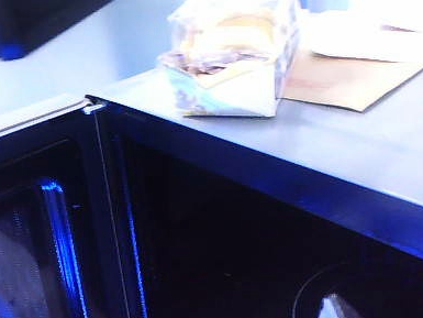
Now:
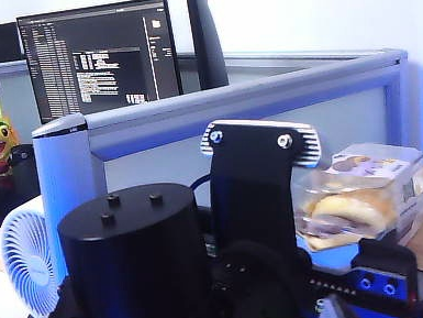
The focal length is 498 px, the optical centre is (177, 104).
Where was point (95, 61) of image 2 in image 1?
out of view
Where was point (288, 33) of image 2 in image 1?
out of view
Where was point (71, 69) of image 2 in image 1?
out of view
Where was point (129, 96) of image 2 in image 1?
out of view
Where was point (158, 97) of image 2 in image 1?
out of view
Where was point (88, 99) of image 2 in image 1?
out of view
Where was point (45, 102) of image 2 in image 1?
out of view
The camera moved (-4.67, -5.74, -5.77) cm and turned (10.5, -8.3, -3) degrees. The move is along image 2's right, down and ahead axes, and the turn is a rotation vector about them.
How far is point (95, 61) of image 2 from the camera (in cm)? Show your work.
In image 1: out of view, so can't triangulate
Depth by eye ≈ 141.9 cm
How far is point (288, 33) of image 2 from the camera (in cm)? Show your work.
In image 1: out of view, so can't triangulate
Depth by eye ≈ 110.0 cm
